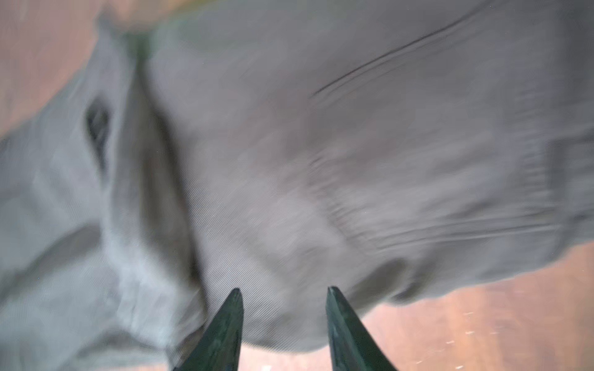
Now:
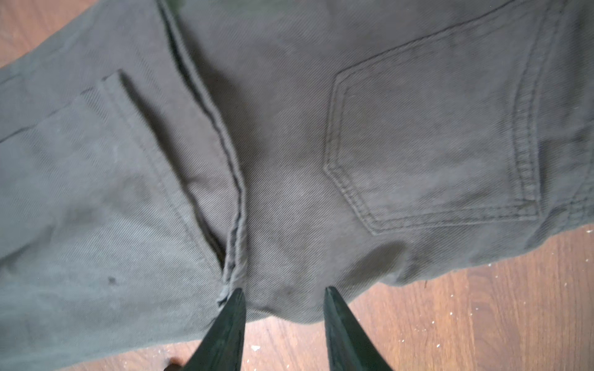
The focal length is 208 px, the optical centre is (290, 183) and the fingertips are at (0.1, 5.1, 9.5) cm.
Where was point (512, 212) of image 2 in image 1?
[524, 222]
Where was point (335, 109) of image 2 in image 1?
[315, 131]
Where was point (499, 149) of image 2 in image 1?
[500, 154]
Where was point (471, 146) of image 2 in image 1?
[468, 153]
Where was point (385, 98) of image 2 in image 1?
[367, 113]
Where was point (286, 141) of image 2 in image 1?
[269, 167]
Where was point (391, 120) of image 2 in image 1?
[376, 134]
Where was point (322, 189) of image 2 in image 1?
[313, 210]
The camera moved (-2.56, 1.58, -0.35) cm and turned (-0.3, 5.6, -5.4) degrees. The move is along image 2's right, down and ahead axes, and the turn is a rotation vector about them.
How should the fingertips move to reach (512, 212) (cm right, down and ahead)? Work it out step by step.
Match in image 1: (524, 222)
Lens distortion: small
With the camera's turn undone = (524, 222) rotated by (0.3, -5.6, 5.4) degrees = (478, 236)
Shift in x = 478 - 512 = -34 px
Pixels from centre = 478 - 290 = 188 px
Depth = (focal length × move right - pixels from centre × move ahead) / shift = (208 × (-2.56) - 188 × (-0.35)) / (-34) = (-532.48 - (-65.8)) / (-34) = -466.68 / (-34) = 13.7 cm
Right of the camera = (x - centre x) × depth / focal length = (512 - 290) × 13.7 / 208 = 14.6 cm
Down from the camera = (y - centre y) × depth / focal length = (212 - 183) × 13.7 / 208 = 1.9 cm
From the fingertips = (right, down, depth) - fingertips = (14.6, 1.9, 13.7) - (0.1, 5.1, 9.5) = (14.5, -3.2, 4.2) cm
Between the fingers? no
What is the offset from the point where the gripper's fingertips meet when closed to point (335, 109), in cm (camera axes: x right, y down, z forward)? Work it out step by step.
Match in image 1: (315, 131)
Lens distortion: small
With the camera's turn undone = (315, 131) rotated by (0.3, -5.6, 5.4) degrees = (299, 132)
Shift in x = 299 - 335 = -36 px
Pixels from centre = 299 - 290 = 9 px
Depth = (focal length × move right - pixels from centre × move ahead) / shift = (208 × (-2.56) - 9 × (-0.35)) / (-36) = (-532.48 - (-3.15)) / (-36) = -529.33 / (-36) = 14.7 cm
Right of the camera ≈ 3.1 cm
Down from the camera ≈ -4.9 cm
From the fingertips = (right, down, depth) - fingertips = (3.1, -4.9, 14.7) - (0.1, 5.1, 9.5) = (3.0, -10.0, 5.2) cm
Between the fingers? no
